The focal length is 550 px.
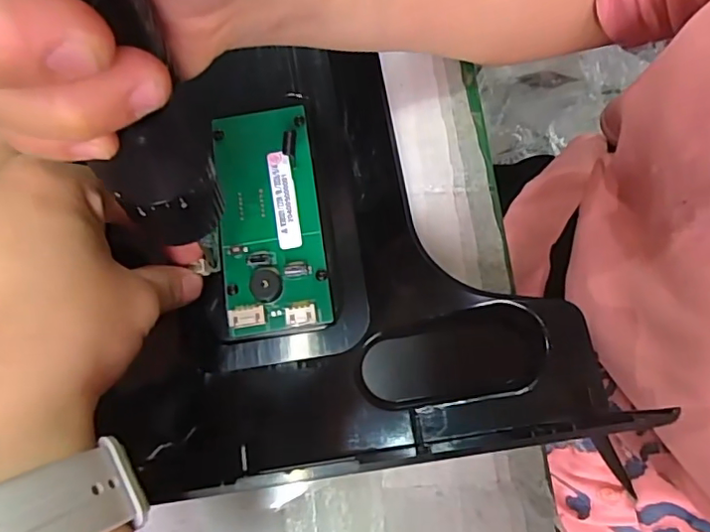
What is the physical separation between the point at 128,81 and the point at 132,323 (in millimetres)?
84

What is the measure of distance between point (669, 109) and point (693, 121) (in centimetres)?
1.7

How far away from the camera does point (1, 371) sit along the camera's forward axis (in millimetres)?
138

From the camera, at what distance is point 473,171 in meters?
0.278

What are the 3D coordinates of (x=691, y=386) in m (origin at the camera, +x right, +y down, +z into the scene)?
(0.118, 0.042, 0.195)

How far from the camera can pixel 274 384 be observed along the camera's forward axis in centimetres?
24.1

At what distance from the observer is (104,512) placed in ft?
0.435

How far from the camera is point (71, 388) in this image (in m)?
0.147

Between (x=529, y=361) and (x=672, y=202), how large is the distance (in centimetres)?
8.4

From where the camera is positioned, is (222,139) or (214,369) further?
(222,139)

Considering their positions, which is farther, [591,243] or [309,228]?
[591,243]

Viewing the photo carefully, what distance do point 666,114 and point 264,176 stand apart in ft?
0.569

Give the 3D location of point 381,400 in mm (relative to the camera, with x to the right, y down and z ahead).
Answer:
(11, 57, 236)

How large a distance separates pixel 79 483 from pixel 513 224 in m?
0.341

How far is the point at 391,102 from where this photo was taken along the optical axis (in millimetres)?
284

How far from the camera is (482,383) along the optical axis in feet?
0.771

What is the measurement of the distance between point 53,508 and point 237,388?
118 millimetres

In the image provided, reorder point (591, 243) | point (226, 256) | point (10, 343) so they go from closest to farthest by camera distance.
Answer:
point (10, 343) → point (226, 256) → point (591, 243)

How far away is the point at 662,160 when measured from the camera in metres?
0.223

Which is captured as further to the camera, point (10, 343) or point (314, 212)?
point (314, 212)

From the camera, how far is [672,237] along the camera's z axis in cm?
21.9

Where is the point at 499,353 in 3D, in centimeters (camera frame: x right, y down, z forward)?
(6.2, 3.8, 23.7)

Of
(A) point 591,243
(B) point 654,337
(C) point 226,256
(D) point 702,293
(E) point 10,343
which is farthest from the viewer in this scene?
(A) point 591,243
